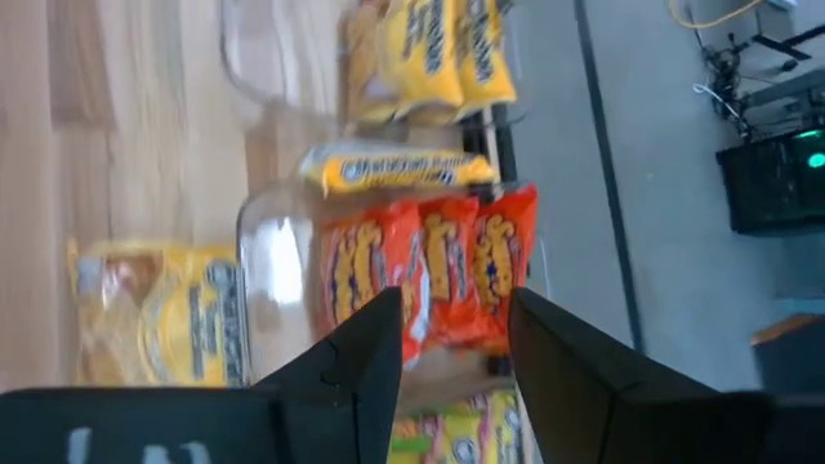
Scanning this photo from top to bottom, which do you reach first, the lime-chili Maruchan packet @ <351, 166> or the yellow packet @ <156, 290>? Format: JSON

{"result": "the lime-chili Maruchan packet"}

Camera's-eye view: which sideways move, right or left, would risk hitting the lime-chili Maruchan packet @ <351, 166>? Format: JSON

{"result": "left"}

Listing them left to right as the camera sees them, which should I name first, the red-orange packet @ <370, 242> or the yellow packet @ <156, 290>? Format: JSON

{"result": "the yellow packet"}

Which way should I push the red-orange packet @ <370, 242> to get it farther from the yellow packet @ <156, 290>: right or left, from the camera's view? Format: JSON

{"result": "right"}

